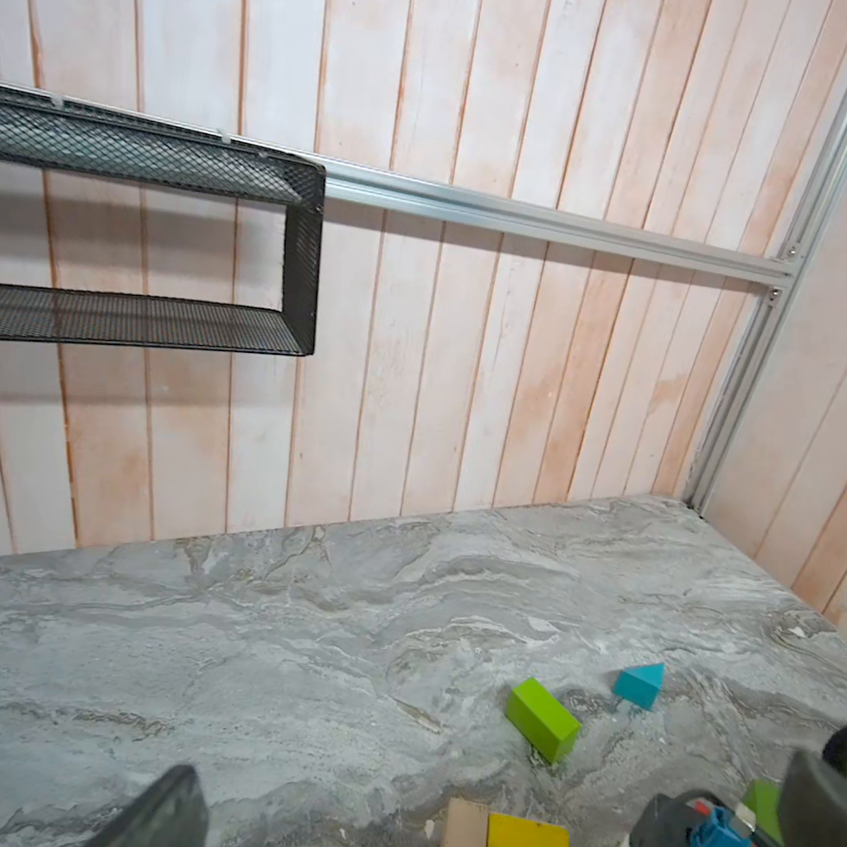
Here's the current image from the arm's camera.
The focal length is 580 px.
Wrist-cam up/down from the gripper axis toward the yellow brick at (527, 843):
Down
axial distance tip to the yellow brick at (527, 843):
178 millimetres
side shift to align with the yellow brick at (527, 843):
Right by 24 millimetres
